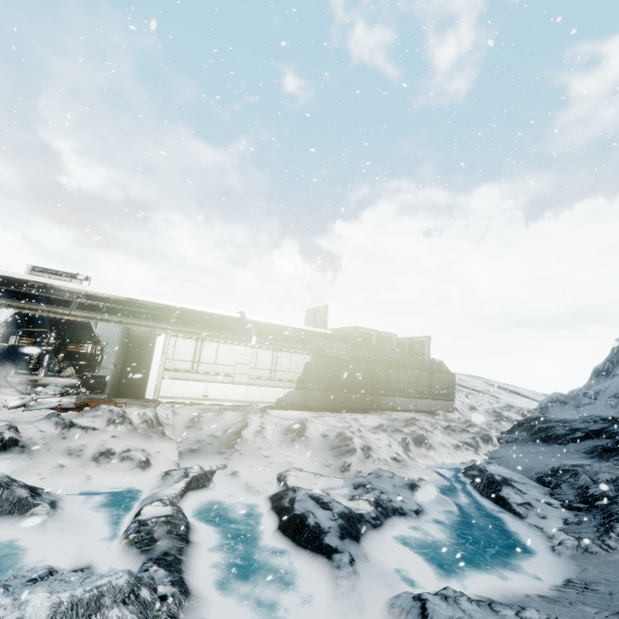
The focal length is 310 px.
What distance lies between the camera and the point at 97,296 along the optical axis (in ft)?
46.1

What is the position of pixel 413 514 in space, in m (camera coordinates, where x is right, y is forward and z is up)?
(2.37, 7.06, -4.67)

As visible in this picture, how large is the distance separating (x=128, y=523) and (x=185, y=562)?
1701mm

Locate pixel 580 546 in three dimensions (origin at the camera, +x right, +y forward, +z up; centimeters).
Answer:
(537, 612, -470)

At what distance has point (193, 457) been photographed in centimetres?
880

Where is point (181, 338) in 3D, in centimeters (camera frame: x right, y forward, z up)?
(-544, 1313, -121)

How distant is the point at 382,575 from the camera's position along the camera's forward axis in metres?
4.86

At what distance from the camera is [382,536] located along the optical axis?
6.10 metres

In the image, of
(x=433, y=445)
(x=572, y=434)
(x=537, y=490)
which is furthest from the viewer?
(x=572, y=434)

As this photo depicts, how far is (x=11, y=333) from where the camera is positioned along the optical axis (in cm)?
1814

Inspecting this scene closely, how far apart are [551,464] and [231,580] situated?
41.9 feet

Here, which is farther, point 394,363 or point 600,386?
point 600,386

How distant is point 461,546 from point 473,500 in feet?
10.3

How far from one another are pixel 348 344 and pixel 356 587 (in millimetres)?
14237

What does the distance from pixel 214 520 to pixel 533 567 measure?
244 inches

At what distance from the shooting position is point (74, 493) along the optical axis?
21.4 ft

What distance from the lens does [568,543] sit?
6.28m

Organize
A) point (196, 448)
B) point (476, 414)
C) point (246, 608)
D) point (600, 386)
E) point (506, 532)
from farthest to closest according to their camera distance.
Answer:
point (600, 386) → point (476, 414) → point (196, 448) → point (506, 532) → point (246, 608)

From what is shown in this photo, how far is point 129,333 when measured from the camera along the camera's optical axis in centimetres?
1238

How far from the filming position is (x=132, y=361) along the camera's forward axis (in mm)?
12312

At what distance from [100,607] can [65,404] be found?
8385 mm

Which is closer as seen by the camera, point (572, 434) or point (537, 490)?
point (537, 490)

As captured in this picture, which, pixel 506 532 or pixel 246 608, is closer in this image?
pixel 246 608
